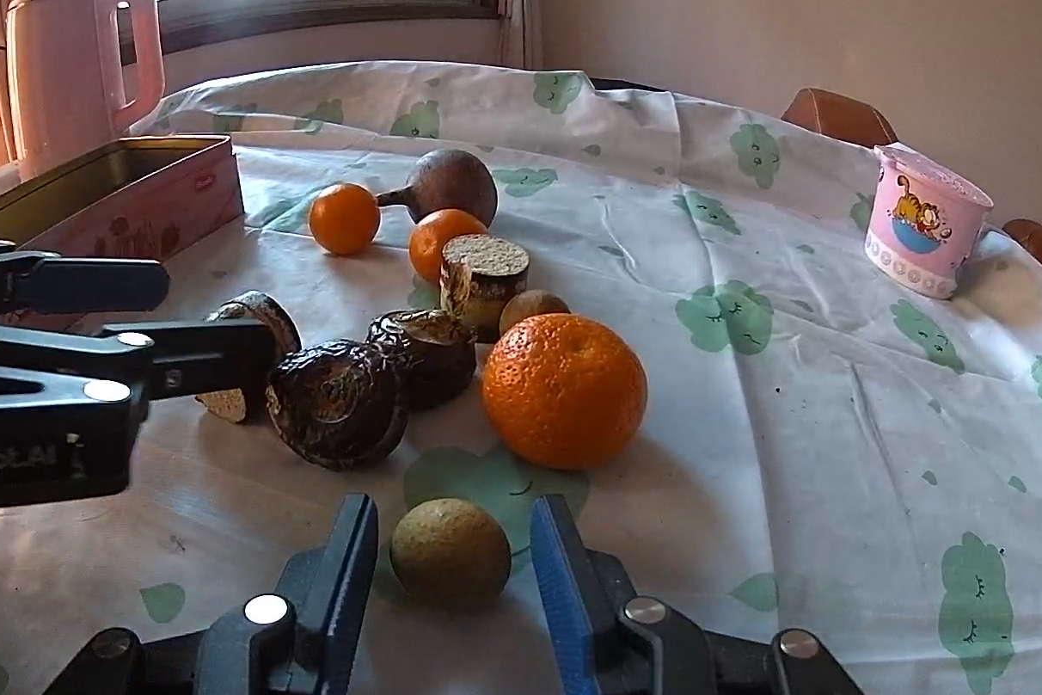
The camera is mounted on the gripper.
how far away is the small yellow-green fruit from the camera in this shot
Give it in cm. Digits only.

10

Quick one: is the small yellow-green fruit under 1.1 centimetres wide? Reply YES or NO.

NO

